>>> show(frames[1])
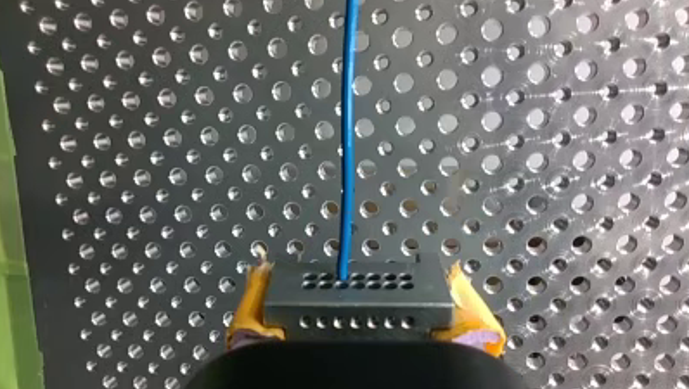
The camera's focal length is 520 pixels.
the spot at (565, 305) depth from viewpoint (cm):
25.4
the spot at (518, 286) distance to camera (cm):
25.6
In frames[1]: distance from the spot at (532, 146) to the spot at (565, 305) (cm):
8.1
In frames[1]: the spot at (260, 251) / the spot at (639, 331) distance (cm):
19.3
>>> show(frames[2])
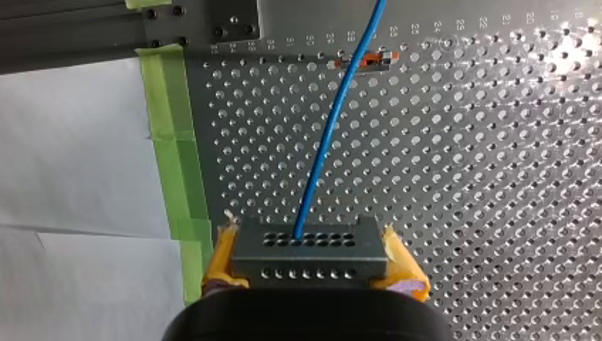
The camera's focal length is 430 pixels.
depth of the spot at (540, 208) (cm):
42.7
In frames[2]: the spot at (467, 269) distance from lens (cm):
45.7
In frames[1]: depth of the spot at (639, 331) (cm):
25.0
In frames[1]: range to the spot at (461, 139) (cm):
24.8
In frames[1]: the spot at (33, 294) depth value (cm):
30.6
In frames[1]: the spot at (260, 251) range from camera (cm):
27.8
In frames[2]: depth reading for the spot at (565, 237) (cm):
43.1
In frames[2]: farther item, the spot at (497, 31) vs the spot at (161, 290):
spot at (161, 290)
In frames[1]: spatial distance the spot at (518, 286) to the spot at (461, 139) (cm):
7.8
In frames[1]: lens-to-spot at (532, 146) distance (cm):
24.3
